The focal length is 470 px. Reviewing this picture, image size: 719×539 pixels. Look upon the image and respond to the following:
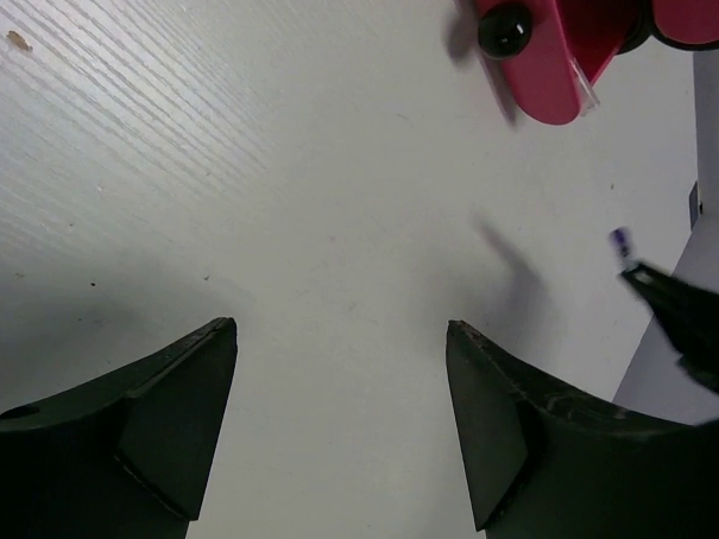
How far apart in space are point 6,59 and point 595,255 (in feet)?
1.783

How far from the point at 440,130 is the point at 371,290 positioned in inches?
4.39

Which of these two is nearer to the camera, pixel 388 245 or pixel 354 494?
pixel 388 245

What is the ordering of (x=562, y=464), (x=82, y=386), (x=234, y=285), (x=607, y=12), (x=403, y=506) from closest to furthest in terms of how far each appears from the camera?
(x=562, y=464)
(x=82, y=386)
(x=234, y=285)
(x=607, y=12)
(x=403, y=506)

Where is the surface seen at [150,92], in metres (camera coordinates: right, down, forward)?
(-0.082, -0.069, 0.182)

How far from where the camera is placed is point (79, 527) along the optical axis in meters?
0.069

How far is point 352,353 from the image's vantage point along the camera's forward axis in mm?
300

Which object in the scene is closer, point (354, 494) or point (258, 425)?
point (258, 425)

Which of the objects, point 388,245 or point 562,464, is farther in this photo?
point 388,245

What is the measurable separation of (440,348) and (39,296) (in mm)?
273

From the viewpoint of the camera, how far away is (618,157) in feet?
1.639

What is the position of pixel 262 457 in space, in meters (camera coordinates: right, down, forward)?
(-0.057, 0.111, 0.271)

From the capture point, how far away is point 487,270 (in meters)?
0.382

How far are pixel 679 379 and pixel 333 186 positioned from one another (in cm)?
77.5

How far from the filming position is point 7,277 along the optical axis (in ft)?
0.545

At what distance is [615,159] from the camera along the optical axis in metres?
0.497

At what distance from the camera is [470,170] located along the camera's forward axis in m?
0.332

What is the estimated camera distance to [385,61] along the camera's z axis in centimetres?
25.5

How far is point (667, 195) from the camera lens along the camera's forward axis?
2.141 feet

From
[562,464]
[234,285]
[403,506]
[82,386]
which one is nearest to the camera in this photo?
[562,464]

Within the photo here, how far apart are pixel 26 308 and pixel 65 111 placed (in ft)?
0.244

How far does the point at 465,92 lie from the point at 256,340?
0.206m

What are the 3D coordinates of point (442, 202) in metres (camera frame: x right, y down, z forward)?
(0.057, -0.046, 0.320)
